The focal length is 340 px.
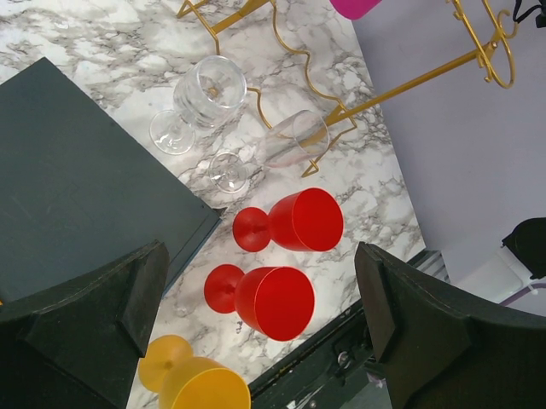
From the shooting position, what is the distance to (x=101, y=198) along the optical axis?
1.310 ft

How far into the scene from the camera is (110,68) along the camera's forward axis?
0.46 meters

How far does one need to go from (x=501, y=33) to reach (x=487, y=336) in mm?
460

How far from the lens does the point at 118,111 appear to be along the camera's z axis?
1.519 feet

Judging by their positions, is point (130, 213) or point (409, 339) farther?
point (130, 213)

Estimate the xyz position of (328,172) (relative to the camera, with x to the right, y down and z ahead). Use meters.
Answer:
(0.104, -0.072, 0.671)

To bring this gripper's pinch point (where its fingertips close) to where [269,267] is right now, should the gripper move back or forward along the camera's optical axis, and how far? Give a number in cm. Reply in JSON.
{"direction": "forward", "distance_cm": 24.1}

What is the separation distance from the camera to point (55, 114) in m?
0.38

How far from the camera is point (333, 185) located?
674 millimetres

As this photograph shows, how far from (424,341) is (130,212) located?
39.8cm

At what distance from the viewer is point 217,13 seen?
0.57 meters

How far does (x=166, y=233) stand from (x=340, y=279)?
363 millimetres

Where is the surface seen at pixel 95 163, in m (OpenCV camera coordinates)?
(-0.217, -0.055, 0.400)

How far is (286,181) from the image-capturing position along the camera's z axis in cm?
61.0

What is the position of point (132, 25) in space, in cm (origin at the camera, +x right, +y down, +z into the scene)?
(-21.1, -27.0, 48.8)

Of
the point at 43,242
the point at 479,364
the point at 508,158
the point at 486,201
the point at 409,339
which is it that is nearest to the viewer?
the point at 479,364

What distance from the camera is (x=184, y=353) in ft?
1.54

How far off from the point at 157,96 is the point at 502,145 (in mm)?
641

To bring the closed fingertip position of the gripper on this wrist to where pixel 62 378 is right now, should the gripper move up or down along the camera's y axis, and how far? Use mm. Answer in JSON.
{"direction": "down", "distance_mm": 21}

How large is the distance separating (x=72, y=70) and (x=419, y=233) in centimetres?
76.5

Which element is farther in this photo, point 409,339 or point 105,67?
point 105,67

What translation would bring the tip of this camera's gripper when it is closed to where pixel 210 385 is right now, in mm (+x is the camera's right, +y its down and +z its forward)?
(-58, 155, 177)

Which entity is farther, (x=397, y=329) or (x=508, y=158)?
(x=508, y=158)

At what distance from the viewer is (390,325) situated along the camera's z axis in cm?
11.0

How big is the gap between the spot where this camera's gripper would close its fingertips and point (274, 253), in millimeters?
432

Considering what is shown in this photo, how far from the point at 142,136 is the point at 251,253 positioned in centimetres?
24.5

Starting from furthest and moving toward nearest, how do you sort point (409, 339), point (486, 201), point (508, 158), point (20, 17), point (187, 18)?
point (486, 201), point (508, 158), point (187, 18), point (20, 17), point (409, 339)
